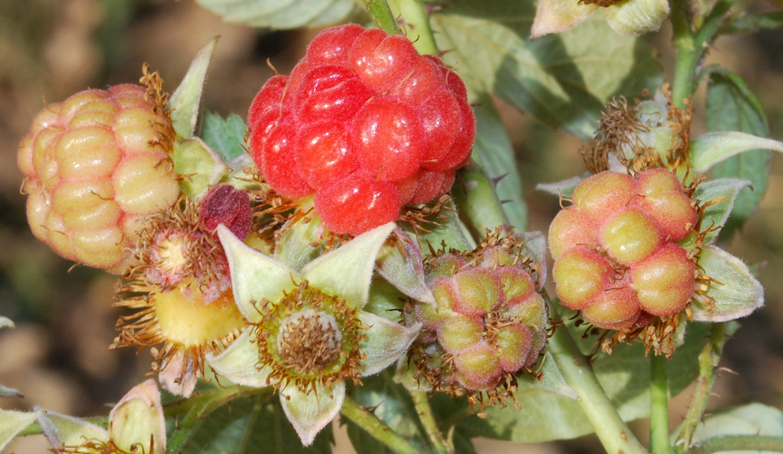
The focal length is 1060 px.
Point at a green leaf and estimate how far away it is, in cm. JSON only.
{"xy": [612, 379], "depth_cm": 9.2}
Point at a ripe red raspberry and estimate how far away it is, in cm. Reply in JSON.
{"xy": [362, 128], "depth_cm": 6.8}
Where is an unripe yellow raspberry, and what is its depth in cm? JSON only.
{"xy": [98, 173], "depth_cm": 7.6}
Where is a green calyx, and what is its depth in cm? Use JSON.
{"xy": [309, 338], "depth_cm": 6.8}
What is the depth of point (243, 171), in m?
0.075
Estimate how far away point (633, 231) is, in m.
0.072
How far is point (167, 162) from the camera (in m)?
0.077
